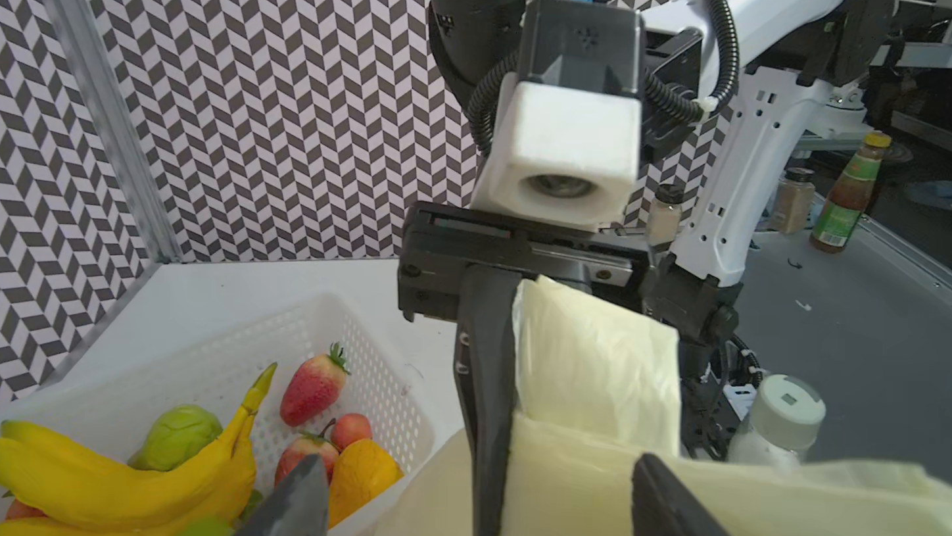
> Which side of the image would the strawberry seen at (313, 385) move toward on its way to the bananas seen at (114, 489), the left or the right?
Left
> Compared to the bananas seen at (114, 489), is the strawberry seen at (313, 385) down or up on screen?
Up
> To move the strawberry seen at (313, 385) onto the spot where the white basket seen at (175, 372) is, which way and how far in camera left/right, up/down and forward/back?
12.4 cm left / 2.2 cm up / 2.9 cm back
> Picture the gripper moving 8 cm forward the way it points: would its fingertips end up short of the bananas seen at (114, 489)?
Yep
